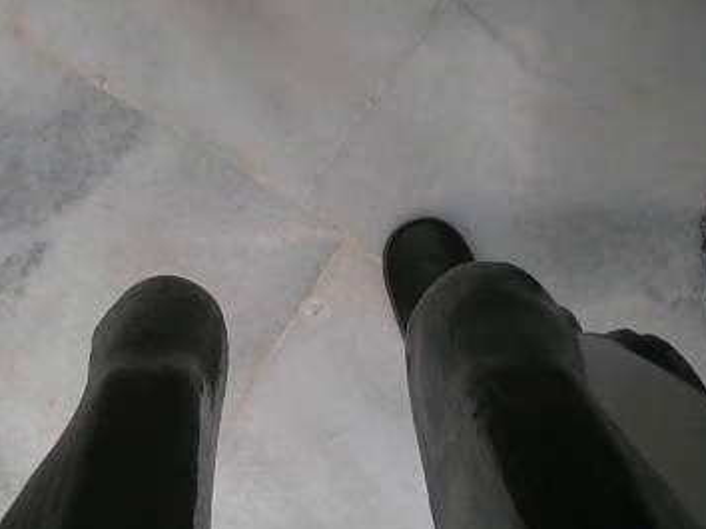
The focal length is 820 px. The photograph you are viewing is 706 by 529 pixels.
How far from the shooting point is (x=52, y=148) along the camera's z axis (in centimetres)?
61.3

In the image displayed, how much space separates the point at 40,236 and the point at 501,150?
357 millimetres

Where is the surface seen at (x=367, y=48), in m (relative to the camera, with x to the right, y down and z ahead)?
(0.010, -0.155, 0.600)

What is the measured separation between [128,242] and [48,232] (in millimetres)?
65

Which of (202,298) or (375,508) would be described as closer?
(202,298)

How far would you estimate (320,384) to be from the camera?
63.1 cm

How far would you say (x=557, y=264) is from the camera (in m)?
0.621

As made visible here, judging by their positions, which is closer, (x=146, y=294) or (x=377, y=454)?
(x=146, y=294)

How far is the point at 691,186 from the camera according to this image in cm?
61.5

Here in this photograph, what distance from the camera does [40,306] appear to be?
0.630 m

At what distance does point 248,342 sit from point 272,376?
0.032 metres

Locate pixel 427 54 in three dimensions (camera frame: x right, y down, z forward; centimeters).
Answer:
(5.2, -15.0, 60.1)

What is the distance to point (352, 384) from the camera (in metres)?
0.631

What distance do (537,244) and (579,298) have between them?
0.168 ft

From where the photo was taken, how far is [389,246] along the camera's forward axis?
61.2 centimetres

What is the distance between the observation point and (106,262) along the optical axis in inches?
24.53
